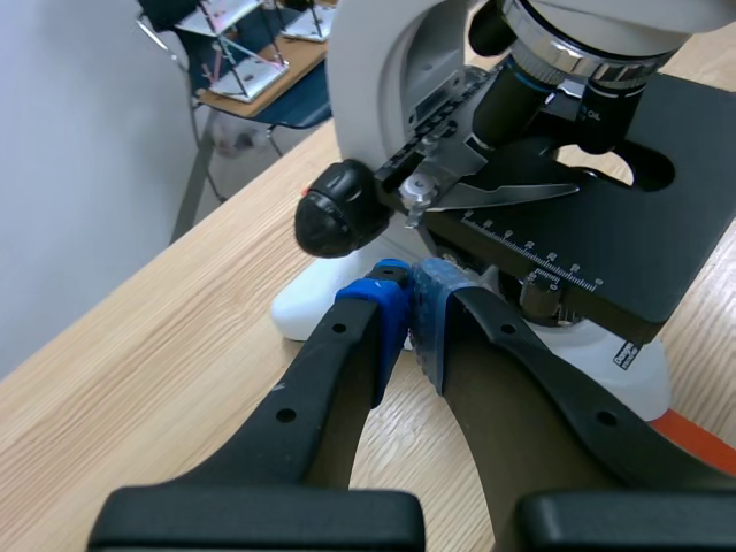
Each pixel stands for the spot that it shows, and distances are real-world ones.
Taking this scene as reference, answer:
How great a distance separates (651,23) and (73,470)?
448mm

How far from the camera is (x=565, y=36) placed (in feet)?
0.467

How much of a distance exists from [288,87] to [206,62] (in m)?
0.223

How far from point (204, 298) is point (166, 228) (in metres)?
1.120

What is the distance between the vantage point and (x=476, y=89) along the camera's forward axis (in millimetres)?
241

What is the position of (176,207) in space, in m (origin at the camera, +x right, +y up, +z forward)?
(-0.633, 0.248, 1.458)

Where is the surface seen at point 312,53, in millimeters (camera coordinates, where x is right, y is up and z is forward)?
(-155, 599, 1165)

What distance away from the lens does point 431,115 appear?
0.247 m

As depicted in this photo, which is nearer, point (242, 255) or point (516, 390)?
point (516, 390)

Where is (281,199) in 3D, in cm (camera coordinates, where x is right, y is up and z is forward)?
(-9.7, 9.1, 48.6)

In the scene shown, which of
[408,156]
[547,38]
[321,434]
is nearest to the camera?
[321,434]

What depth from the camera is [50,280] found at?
3.575 ft

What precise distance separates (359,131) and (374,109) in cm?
2.4

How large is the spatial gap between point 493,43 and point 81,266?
1.258 metres

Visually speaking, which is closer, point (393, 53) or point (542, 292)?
point (542, 292)

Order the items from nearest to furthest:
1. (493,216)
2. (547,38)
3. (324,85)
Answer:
(547,38) → (493,216) → (324,85)

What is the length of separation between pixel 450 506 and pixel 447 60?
275 millimetres

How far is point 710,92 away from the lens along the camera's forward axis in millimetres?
209

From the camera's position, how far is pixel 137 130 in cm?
127.0

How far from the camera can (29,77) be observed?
996mm

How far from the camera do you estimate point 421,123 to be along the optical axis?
9.73 inches

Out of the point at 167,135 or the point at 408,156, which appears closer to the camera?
the point at 408,156

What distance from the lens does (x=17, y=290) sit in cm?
103.4
